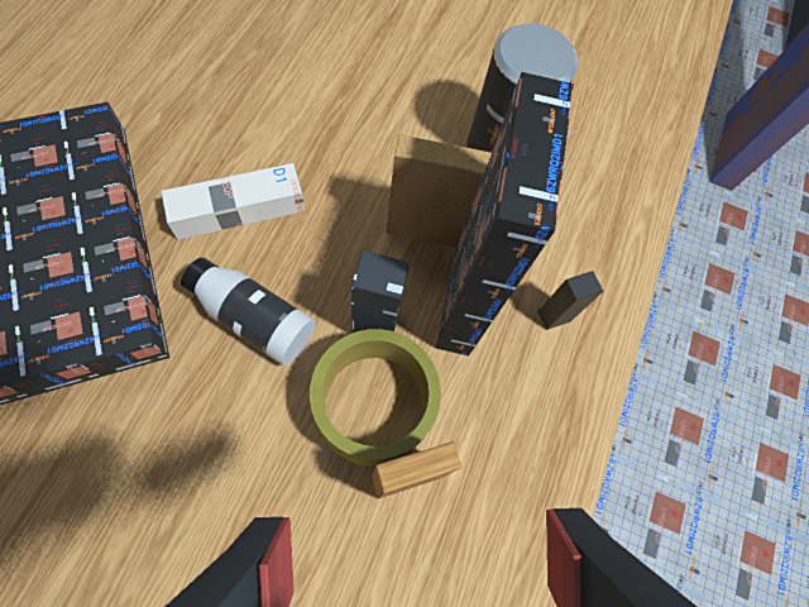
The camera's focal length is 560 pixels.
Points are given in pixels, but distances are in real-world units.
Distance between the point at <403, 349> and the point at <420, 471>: 10 cm
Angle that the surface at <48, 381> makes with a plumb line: 0°
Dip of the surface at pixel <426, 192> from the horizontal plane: 90°
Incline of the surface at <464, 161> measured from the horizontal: 1°
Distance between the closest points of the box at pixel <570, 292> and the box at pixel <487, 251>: 5 cm
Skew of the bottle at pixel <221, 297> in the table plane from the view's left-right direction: 33°
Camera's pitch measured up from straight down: 22°
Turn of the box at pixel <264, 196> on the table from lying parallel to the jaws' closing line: 16°
